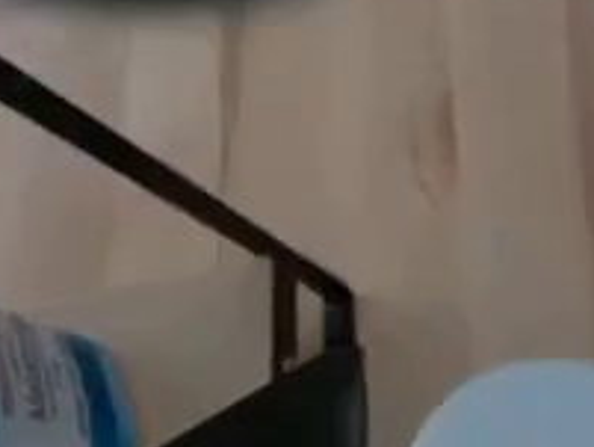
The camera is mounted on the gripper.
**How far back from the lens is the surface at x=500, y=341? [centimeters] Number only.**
28.7

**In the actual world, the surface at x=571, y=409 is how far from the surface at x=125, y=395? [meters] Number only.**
0.164

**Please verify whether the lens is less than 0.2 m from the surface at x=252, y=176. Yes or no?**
No.

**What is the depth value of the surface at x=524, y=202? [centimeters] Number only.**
30.1

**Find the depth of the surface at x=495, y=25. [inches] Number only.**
13.1

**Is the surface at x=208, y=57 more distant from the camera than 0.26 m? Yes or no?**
Yes.

